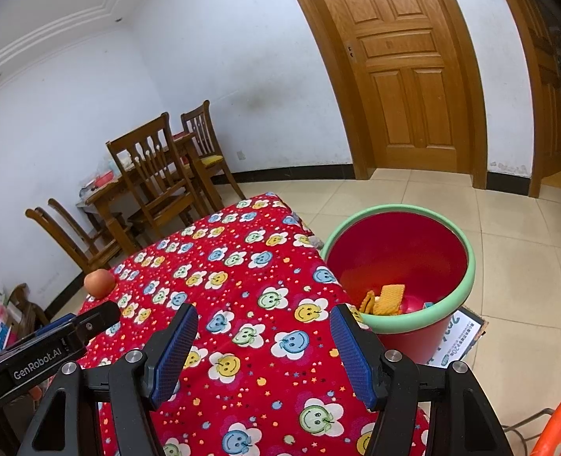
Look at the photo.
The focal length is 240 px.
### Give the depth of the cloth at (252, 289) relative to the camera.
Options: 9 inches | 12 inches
12 inches

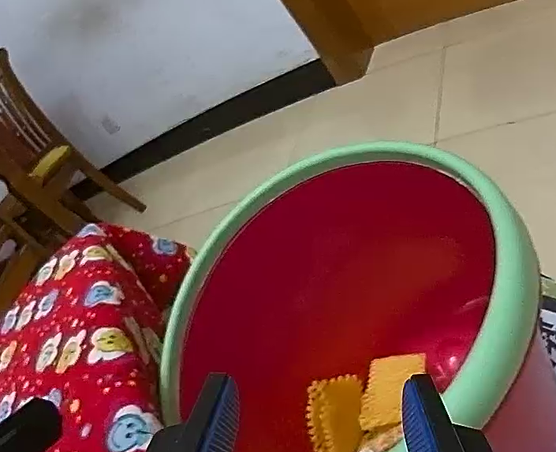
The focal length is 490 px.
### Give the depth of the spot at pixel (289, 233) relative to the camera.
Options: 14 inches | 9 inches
14 inches

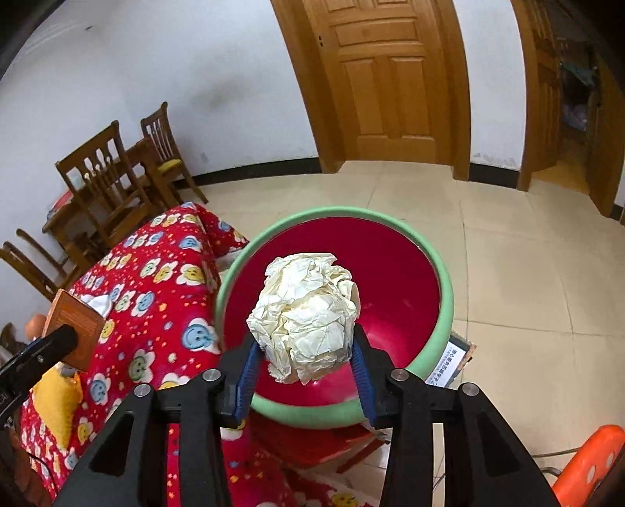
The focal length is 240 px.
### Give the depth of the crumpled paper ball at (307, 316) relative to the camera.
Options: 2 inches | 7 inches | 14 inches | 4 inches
4 inches

